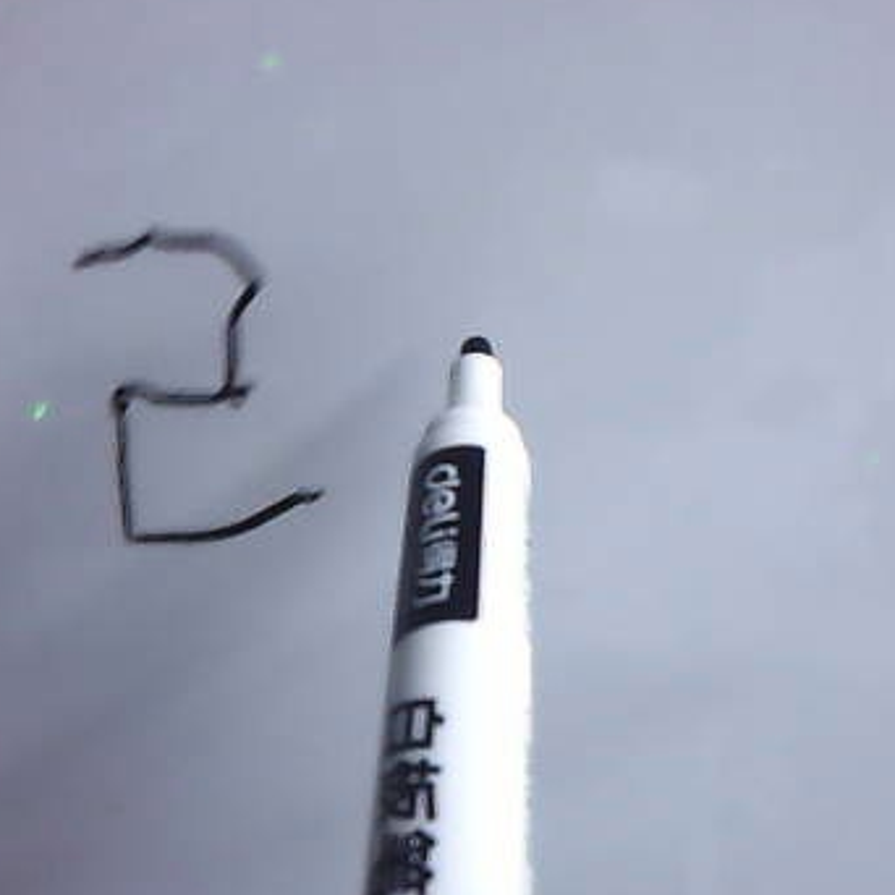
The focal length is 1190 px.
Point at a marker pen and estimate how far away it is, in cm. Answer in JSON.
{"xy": [446, 736], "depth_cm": 11.2}
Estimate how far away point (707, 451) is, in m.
0.218
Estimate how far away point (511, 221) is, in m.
0.201
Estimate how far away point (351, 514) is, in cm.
23.4
